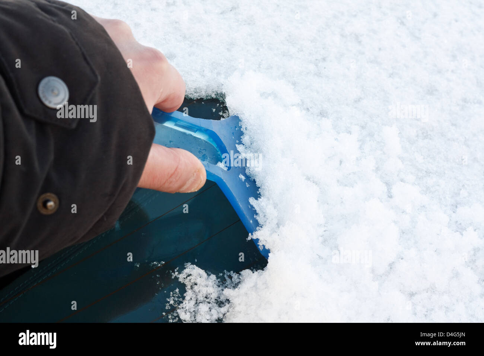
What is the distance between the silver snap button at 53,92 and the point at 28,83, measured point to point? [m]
0.010 m
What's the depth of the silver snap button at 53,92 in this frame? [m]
0.220 m
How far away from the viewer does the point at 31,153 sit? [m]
0.214 m
